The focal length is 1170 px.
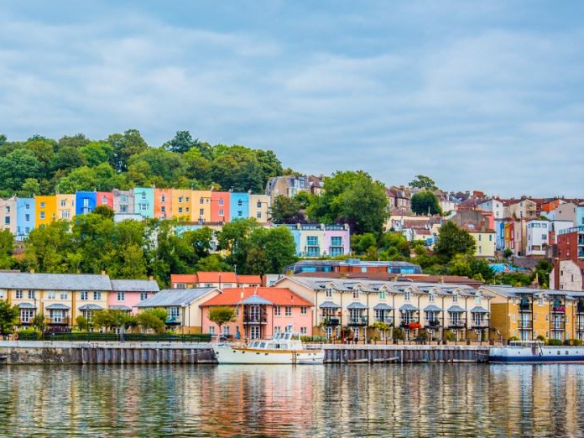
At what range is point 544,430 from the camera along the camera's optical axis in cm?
3518

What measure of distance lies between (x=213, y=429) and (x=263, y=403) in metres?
13.1

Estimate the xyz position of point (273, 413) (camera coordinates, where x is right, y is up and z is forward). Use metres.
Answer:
(-0.67, -6.91, 41.41)

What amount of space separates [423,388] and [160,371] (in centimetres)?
2312

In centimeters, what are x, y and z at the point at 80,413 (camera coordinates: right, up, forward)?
(-716, -659, 3913)

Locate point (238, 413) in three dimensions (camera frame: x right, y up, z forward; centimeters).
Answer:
(-187, -683, 4083)

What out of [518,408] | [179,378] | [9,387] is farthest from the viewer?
[179,378]

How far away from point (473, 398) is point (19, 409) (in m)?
20.3

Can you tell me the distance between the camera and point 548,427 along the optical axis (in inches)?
1435

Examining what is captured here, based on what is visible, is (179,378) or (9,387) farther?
(179,378)

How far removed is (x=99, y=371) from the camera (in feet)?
251

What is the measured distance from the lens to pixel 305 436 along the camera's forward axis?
1268 inches

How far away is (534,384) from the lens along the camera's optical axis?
220ft

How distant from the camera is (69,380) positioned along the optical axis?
6280 centimetres

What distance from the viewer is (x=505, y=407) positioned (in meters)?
45.8

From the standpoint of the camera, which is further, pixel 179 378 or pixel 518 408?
pixel 179 378

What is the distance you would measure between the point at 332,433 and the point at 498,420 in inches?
302

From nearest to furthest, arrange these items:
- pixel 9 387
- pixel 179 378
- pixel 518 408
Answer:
pixel 518 408 < pixel 9 387 < pixel 179 378

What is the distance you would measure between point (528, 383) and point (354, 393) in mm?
18637

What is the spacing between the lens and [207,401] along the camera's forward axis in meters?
46.9

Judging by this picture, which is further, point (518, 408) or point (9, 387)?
point (9, 387)

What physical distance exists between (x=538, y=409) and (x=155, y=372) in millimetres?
33949

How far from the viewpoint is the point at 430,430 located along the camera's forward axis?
34339 millimetres
